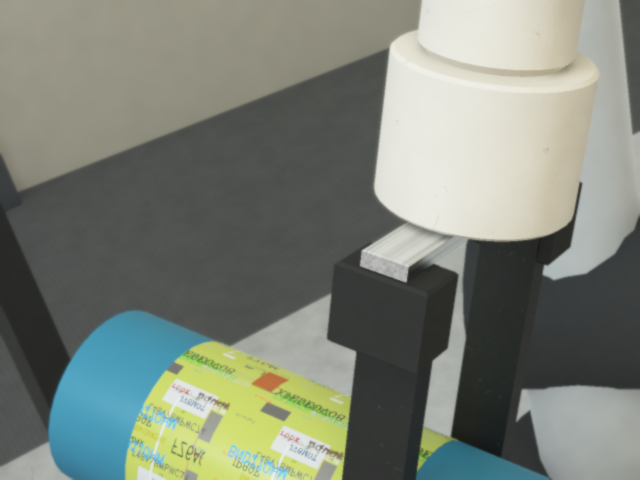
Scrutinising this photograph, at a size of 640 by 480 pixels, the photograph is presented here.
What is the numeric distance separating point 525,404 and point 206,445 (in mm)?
532

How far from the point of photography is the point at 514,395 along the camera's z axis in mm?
479

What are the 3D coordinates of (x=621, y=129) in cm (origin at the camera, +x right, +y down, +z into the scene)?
(17.0, -6.2, 72.0)

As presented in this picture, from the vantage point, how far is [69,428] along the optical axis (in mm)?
504

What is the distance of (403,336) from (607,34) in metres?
0.377

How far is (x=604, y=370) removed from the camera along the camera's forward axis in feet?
2.459

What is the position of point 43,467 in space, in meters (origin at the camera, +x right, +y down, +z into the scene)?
(-0.226, 0.186, 1.044)

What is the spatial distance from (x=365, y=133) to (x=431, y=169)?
2.961 metres

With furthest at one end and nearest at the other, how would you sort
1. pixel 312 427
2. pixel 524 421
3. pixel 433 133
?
pixel 524 421, pixel 312 427, pixel 433 133

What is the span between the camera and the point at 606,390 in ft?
2.546

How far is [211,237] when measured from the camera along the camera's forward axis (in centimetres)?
308.0

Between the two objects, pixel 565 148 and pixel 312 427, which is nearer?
pixel 565 148

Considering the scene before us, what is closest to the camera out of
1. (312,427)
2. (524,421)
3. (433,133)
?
(433,133)

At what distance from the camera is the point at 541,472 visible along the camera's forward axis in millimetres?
854

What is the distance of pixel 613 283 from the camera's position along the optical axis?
2.396ft

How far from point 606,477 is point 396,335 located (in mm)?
485

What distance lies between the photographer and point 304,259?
289.9 cm

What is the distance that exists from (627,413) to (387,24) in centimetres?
300.0

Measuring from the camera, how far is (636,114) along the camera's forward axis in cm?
307.5

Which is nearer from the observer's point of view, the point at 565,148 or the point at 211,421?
the point at 565,148

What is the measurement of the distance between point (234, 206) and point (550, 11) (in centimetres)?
282.7

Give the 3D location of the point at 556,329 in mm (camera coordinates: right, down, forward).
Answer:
(138, 52, 743)

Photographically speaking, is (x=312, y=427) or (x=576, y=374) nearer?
(x=312, y=427)
